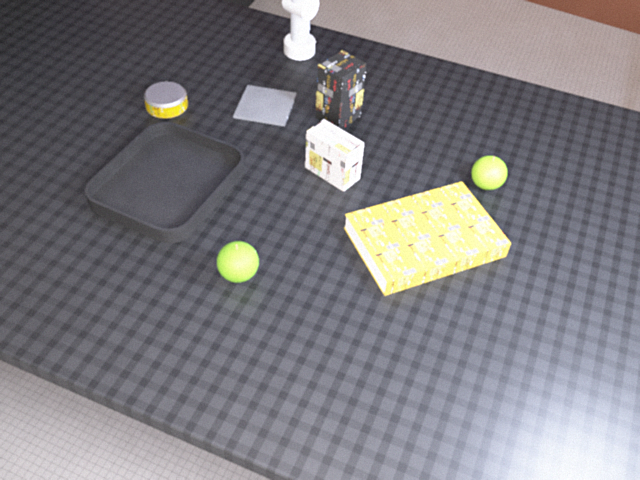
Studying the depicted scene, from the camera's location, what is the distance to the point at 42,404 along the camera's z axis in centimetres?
194.0

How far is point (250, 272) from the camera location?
42.81 inches

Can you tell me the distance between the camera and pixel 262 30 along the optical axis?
1623mm

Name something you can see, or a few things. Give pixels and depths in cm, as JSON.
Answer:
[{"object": "box", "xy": [333, 155], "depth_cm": 122.9}, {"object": "book", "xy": [425, 237], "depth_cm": 115.5}]

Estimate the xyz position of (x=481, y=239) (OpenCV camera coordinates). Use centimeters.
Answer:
(27.4, -0.1, 115.7)

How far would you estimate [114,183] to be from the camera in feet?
4.114

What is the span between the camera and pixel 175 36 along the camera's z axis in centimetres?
159.0

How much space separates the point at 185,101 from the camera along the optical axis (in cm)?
139.3

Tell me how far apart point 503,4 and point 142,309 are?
10.059 ft

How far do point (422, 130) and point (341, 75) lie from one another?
217mm

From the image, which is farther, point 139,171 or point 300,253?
point 139,171

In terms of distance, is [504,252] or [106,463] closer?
[504,252]

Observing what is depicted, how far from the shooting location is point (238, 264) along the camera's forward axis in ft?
3.523

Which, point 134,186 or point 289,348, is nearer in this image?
point 289,348

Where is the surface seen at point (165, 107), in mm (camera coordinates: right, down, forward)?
(-308, -265, 1364)

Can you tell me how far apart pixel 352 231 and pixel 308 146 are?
19.6 centimetres

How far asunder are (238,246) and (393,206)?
291mm

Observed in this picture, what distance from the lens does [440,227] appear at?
3.845ft
